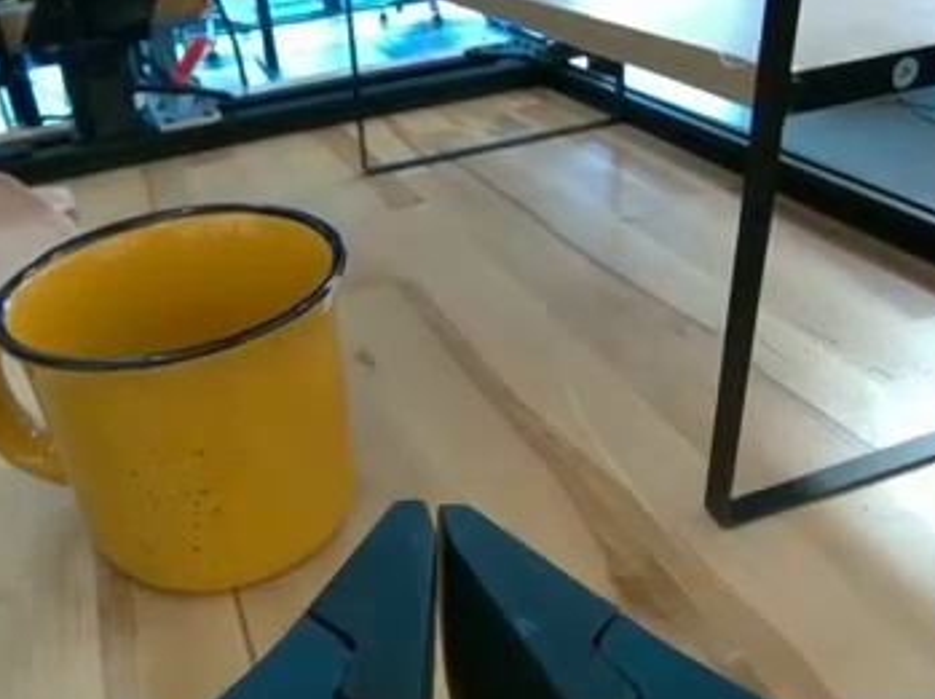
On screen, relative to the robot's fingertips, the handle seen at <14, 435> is higher.
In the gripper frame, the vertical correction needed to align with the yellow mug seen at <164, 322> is 3.2 cm down.
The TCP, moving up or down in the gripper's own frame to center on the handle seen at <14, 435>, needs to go 6.1 cm down.
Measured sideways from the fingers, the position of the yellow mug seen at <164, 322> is 8.8 cm left.
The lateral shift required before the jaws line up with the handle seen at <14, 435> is 13.4 cm left.
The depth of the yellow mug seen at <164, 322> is 32.4 cm.
